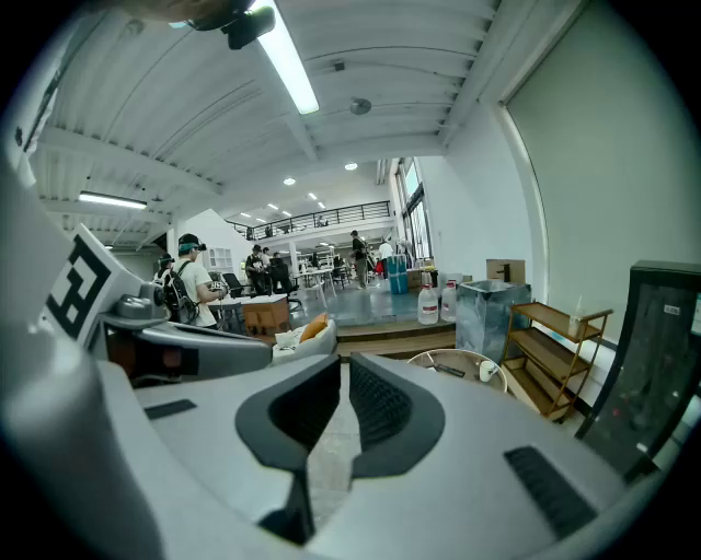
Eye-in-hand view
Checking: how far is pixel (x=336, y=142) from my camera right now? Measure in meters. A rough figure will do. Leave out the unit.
2.0
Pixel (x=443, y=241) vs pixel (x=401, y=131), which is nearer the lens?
pixel (x=401, y=131)
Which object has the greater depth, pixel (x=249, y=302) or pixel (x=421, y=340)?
pixel (x=249, y=302)
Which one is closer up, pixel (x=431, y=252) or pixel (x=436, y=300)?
pixel (x=436, y=300)
